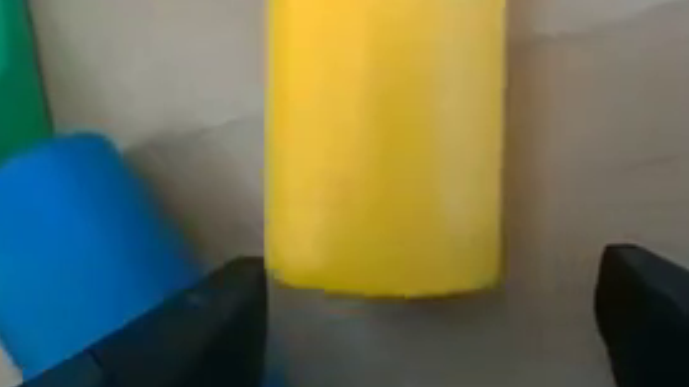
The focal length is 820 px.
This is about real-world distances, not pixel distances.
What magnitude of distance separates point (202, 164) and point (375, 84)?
4.8 cm

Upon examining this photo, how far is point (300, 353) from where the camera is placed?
5.25 inches

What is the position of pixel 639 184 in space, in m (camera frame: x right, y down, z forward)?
(0.040, -0.001, 0.112)

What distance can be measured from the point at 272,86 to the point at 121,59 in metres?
0.05

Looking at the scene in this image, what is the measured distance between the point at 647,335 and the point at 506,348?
0.102ft

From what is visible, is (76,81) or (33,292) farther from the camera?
(76,81)

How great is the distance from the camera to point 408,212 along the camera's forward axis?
0.327 feet

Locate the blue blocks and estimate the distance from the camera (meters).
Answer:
(64, 277), 0.111 meters

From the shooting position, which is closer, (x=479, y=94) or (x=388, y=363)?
(x=479, y=94)

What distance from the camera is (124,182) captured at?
0.12 metres

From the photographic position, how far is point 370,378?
0.424ft

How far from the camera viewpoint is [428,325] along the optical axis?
0.409 ft

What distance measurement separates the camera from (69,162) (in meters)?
0.11

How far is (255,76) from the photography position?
13.1 cm

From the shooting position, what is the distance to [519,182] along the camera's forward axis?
0.12 metres

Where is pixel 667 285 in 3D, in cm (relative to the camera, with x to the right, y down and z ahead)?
(3.5, 1.0, 9.1)

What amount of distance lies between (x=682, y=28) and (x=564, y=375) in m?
0.05

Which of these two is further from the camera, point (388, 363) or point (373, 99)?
point (388, 363)
